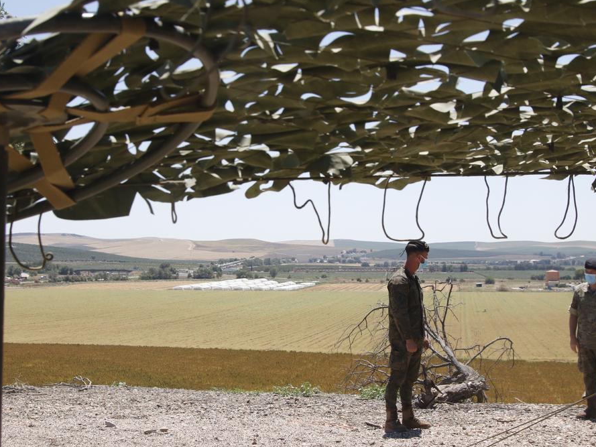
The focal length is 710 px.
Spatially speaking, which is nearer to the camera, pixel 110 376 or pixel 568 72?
pixel 568 72

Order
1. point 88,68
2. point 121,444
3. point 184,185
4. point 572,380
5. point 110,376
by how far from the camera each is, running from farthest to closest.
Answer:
point 572,380 → point 110,376 → point 121,444 → point 184,185 → point 88,68

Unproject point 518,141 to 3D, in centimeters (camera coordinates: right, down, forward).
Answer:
(122, -45, 391)

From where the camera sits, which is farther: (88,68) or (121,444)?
(121,444)

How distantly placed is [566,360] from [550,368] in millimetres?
6762

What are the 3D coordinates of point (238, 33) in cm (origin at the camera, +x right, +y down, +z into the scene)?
(-16, -51, 190)

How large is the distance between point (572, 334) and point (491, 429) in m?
1.41

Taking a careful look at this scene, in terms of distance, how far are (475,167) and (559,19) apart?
2.45m

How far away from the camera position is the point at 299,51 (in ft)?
7.75

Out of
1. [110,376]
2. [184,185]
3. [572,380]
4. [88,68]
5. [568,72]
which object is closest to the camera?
[88,68]

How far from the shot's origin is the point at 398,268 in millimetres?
6812

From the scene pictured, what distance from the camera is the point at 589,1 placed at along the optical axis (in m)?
2.10

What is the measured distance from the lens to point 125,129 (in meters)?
2.92

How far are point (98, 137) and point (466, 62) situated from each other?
4.44ft

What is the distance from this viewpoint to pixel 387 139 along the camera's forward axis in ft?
11.9

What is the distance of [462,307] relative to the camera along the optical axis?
7527cm

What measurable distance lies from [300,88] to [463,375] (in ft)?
25.5

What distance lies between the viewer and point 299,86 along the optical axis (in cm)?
272

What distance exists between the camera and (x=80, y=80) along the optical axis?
2.13 meters

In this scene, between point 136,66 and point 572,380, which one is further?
point 572,380

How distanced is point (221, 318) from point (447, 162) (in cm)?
6693

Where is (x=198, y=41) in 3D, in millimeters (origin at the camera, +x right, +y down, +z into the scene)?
(-269, -489, 1915)

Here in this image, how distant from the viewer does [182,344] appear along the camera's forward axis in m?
44.8
